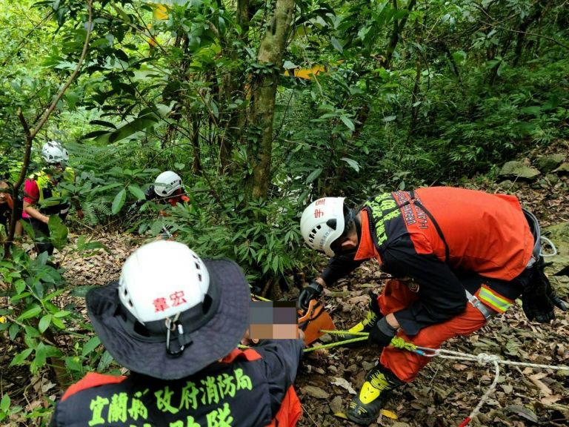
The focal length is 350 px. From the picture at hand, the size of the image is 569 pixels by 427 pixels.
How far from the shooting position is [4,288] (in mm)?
2412

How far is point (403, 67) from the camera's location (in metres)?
6.30

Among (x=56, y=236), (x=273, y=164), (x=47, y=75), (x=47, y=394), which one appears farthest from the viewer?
(x=47, y=75)

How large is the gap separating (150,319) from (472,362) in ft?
11.3

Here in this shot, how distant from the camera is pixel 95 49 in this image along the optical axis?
103 inches

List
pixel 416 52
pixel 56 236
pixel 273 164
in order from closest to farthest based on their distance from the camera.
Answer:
pixel 56 236 < pixel 273 164 < pixel 416 52

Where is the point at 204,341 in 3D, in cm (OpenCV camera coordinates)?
(-30, 49, 134)

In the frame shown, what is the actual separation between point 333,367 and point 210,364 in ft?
8.21

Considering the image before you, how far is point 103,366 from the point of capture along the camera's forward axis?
224 cm

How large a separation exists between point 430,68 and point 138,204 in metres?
5.51

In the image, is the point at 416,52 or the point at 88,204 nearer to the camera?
the point at 88,204

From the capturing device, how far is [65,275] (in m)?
5.34

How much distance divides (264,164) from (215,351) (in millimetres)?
2309

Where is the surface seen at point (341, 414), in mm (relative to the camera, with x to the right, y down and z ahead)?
(498, 1740, 3031)

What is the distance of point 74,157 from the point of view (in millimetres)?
2742

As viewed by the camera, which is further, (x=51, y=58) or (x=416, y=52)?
(x=416, y=52)

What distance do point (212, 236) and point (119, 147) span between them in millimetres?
1223

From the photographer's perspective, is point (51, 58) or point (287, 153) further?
point (287, 153)

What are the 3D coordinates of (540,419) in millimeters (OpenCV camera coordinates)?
(2045, 1642, 2789)

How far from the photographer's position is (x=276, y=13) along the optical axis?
2969 mm

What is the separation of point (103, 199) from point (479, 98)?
25.0ft

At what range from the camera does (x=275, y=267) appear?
122 inches

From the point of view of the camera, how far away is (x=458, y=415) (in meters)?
2.98
